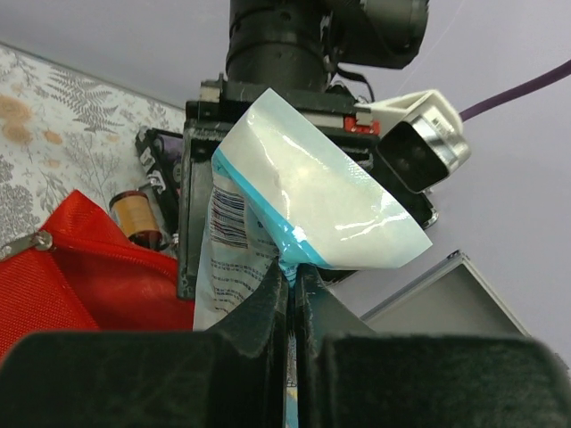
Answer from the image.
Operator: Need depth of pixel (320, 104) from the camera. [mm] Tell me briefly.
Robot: Pixel (320, 104) lies at roughly 195 mm from the camera.
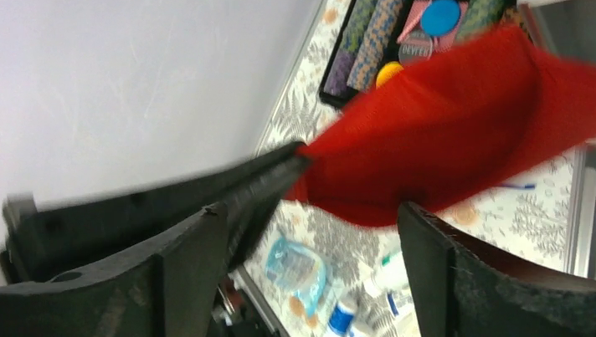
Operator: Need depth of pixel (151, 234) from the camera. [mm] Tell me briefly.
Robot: Pixel (151, 234) lies at roughly 161 mm from the camera.
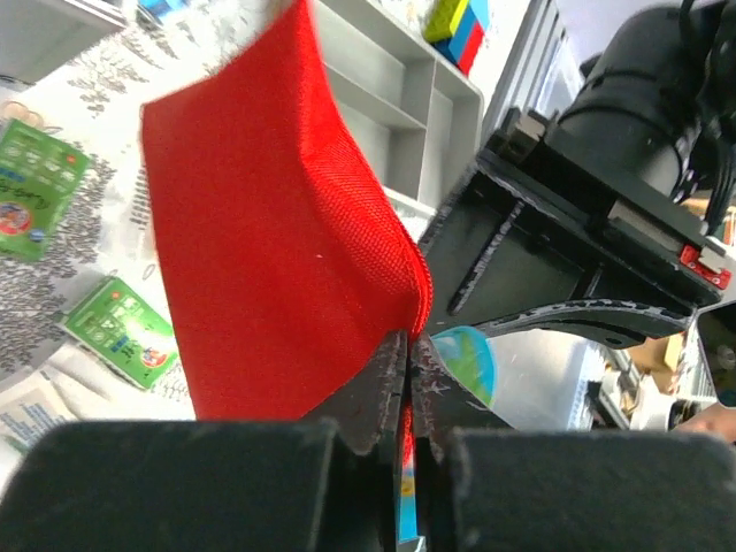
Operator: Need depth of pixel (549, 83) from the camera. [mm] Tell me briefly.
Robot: Pixel (549, 83) lies at roughly 685 mm from the camera.
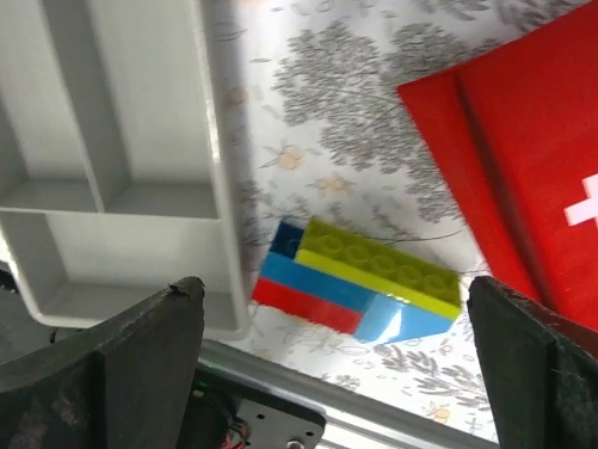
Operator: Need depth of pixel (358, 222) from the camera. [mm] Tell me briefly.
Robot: Pixel (358, 222) lies at roughly 299 mm from the camera.
